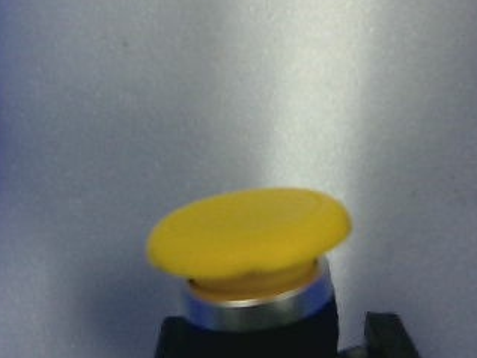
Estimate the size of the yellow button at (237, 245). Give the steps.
Actual span: about 4.3 cm
Opposite edges: (149, 257), (349, 230)
Span in pixels = sqrt((349 - 149)^2 + (257 - 230)^2) = 202 px
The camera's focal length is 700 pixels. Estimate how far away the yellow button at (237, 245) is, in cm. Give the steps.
Depth = focal length * actual span / span in pixels = 700 * 4.3 / 202 = 14.9 cm
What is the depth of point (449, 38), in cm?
17.5
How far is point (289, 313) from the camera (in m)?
0.136
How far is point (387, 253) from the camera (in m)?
0.183
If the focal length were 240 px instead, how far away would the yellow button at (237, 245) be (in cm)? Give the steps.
Depth = focal length * actual span / span in pixels = 240 * 4.3 / 202 = 5.1 cm
